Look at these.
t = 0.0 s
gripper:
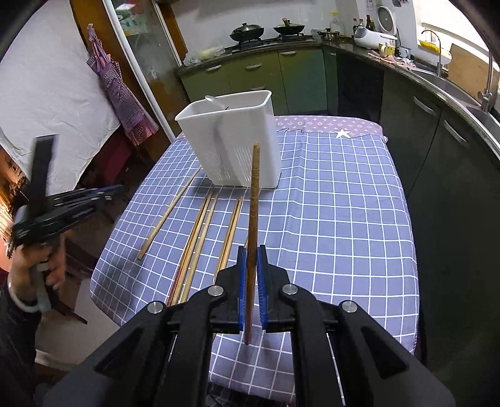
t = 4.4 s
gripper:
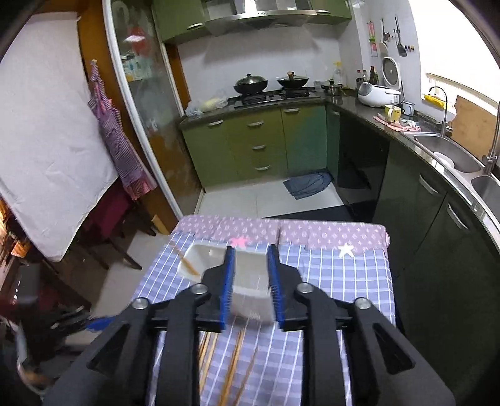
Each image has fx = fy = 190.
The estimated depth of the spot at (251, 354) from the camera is 269 millimeters.
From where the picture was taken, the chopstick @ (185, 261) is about 274 millimeters away.
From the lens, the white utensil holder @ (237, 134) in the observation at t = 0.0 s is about 254 millimeters away.
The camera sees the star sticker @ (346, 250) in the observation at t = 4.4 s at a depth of 399 millimeters.
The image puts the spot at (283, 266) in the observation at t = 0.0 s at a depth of 249 millimeters.
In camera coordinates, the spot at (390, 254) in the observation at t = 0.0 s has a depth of 213 millimeters.
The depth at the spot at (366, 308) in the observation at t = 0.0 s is 184 millimeters.
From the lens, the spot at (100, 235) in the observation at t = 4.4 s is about 1089 millimeters away.
